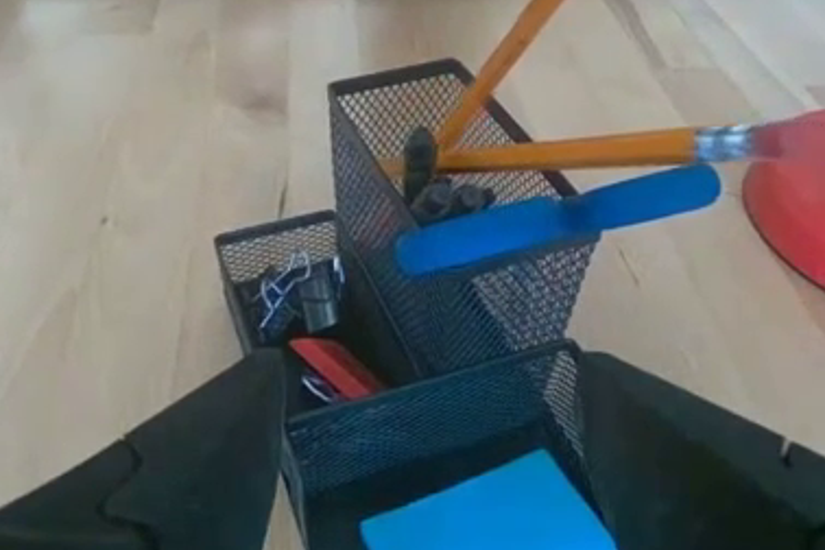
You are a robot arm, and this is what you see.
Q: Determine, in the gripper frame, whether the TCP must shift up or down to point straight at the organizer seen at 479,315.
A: Down
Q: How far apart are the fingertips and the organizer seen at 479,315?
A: About 12.2 cm
